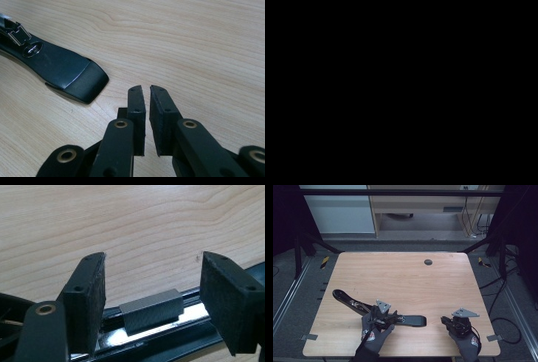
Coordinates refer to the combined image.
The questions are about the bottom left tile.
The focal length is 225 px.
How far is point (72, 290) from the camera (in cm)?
7.3
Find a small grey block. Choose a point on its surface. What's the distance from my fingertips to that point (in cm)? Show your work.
Where the fingertips would meet: pixel (149, 272), depth ≈ 11.4 cm
Small grey block: pixel (151, 309), depth ≈ 12.1 cm
Forward = object depth - fingertip depth = 12.1 - 11.4 = 0.7 cm
Right of the fingertips ≈ 0.2 cm
Down from the fingertips ≈ 2.1 cm
Straight-line distance = √(forward² + right² + down²) = √(0.7² + 0.2² + 2.1²) = 2.2 cm
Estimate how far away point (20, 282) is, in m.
0.178
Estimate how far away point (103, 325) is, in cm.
10.9
